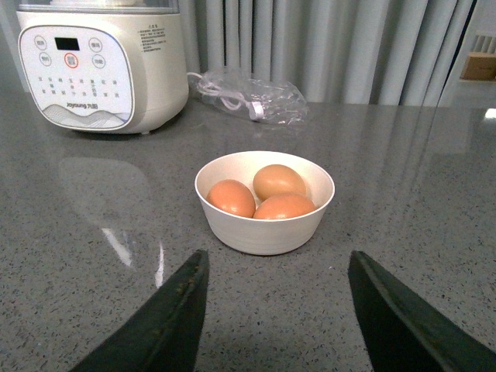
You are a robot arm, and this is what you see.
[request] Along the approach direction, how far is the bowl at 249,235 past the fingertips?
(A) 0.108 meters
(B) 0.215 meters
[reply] A
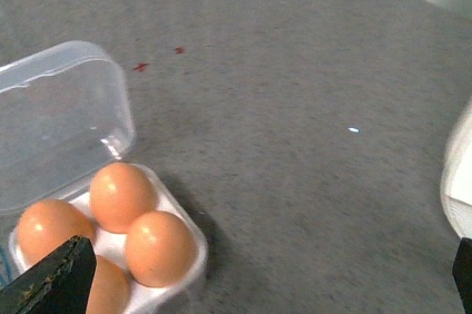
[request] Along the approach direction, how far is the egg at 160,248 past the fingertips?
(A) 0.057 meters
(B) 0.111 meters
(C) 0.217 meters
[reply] B
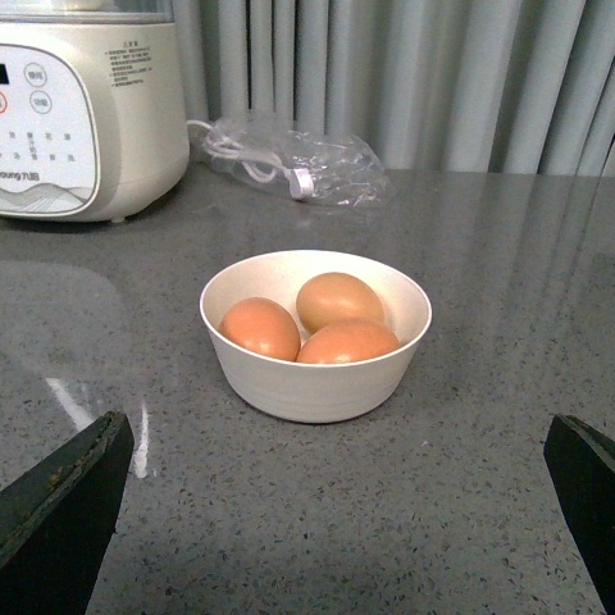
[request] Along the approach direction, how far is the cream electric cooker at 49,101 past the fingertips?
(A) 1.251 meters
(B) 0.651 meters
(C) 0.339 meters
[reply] C
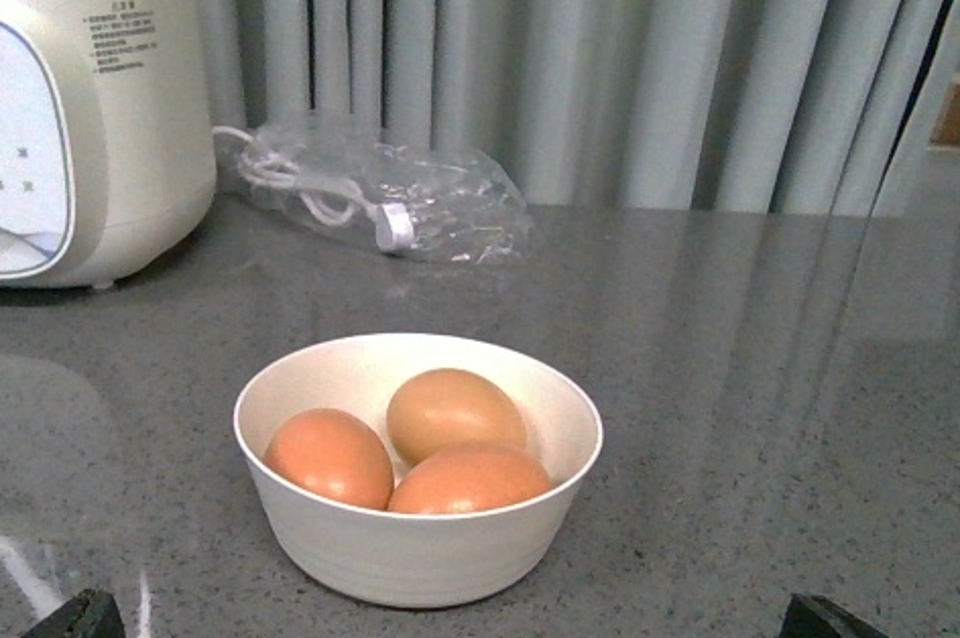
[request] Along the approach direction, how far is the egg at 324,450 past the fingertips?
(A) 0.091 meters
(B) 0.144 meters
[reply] B
